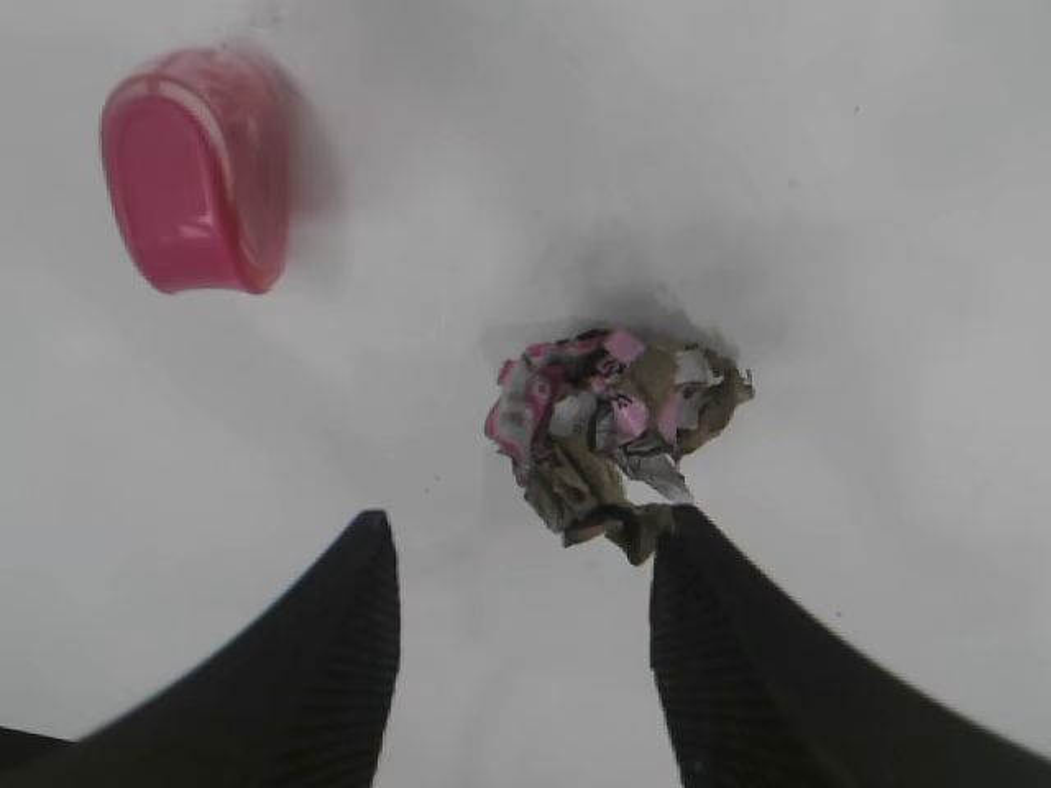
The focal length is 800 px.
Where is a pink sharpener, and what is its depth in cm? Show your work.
Position in the image: (201, 169)
Edge pixels: (197, 48), (197, 288)
Size in the image = 288 − 48 = 240 px
Real size ≈ 3.7 cm
Depth = focal length × real size ÷ size in the image = 800 × 3.7 ÷ 240 = 12.3 cm
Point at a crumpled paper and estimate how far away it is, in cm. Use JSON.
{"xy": [611, 429], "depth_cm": 15.7}
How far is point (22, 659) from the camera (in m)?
0.197
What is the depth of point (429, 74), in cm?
14.9
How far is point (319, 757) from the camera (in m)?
0.079
